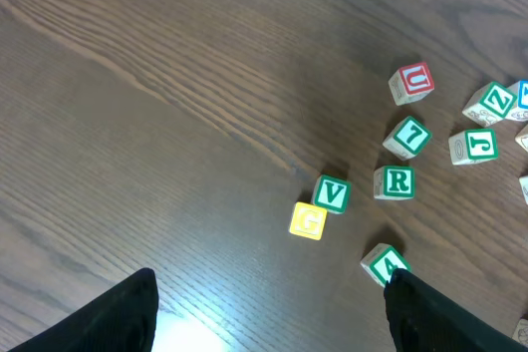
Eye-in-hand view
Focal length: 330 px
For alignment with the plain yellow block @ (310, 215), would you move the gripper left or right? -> right
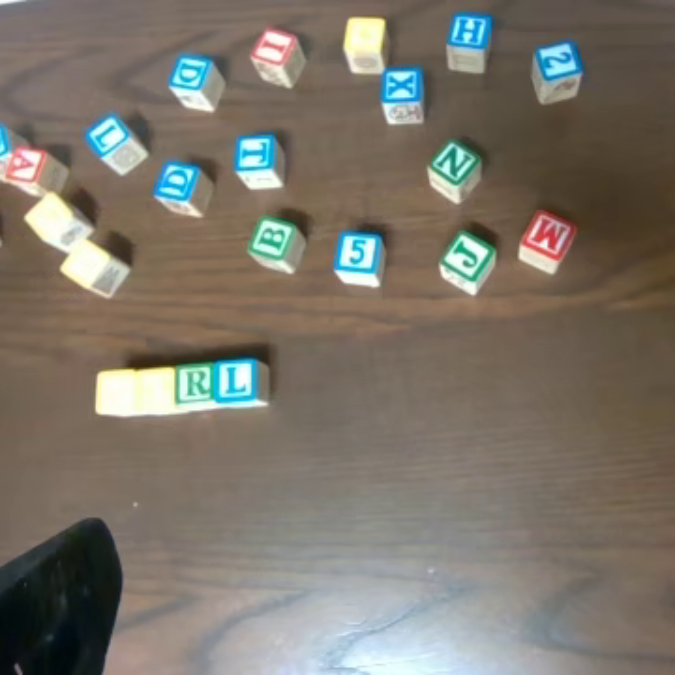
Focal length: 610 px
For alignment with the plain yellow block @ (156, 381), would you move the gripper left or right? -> left
